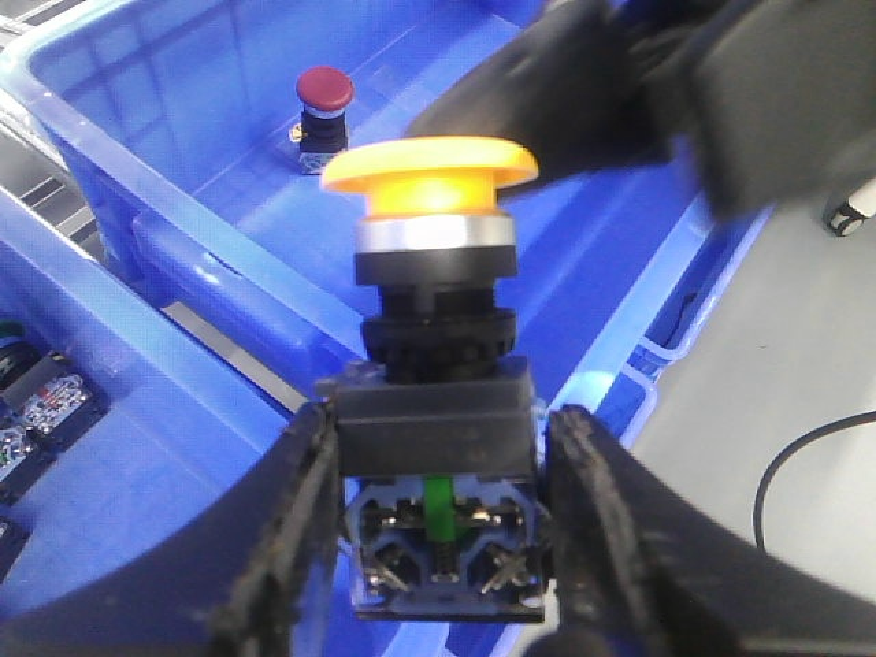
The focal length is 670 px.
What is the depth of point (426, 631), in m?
0.227
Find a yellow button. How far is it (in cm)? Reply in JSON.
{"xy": [418, 177], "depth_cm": 10.8}
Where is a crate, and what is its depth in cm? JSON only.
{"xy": [166, 103], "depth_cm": 41.6}
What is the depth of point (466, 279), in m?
0.110
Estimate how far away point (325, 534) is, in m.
0.102
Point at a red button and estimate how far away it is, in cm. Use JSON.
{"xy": [323, 88], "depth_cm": 45.3}
